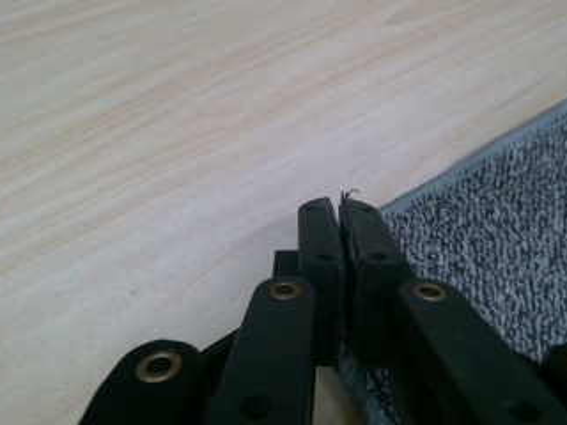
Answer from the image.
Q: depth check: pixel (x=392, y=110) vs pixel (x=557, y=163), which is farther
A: The more distant is pixel (x=392, y=110).
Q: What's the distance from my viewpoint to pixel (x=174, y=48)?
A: Roughly 154 millimetres.
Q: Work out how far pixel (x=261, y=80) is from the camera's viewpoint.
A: It's roughly 145 millimetres from the lens.
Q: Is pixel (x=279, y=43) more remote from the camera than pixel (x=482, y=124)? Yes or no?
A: yes
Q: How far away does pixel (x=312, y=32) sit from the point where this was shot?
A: About 154 millimetres from the camera.
